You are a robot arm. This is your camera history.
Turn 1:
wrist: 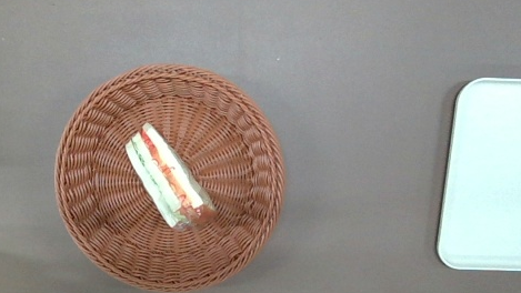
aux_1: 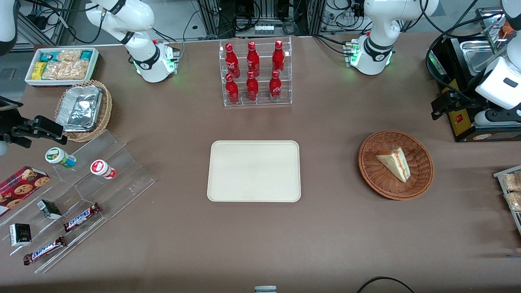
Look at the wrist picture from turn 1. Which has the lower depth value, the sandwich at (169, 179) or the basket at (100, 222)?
The sandwich is closer.

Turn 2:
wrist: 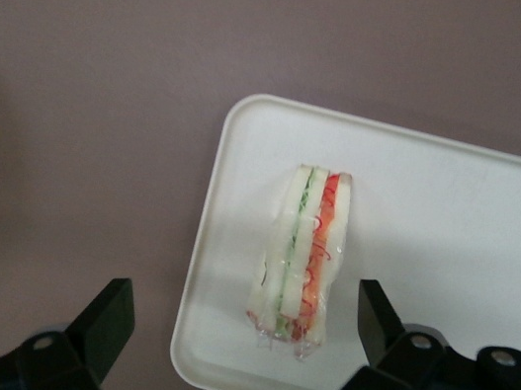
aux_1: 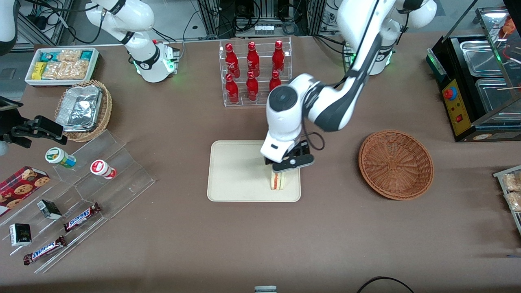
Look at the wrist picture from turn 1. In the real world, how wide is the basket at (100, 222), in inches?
11.5 in or so.

